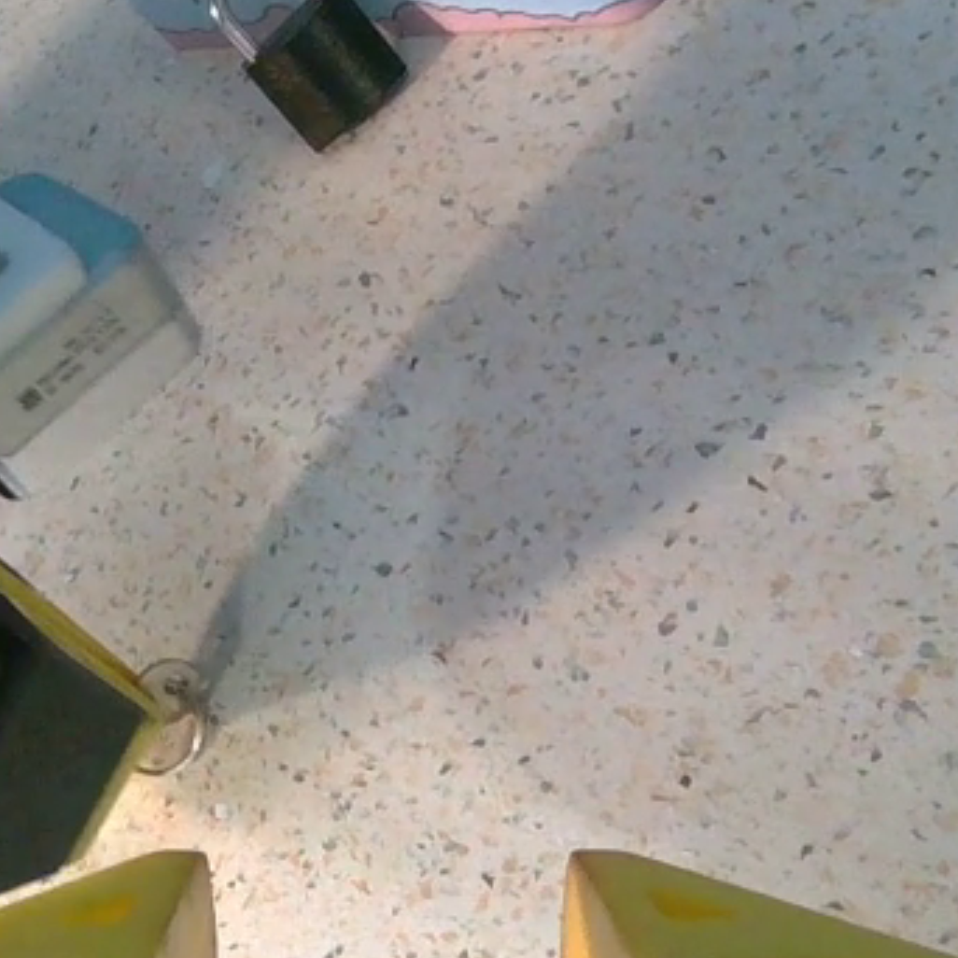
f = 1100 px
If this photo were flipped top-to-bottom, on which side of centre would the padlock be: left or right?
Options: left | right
left

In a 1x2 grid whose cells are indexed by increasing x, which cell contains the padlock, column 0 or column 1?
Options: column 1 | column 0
column 0

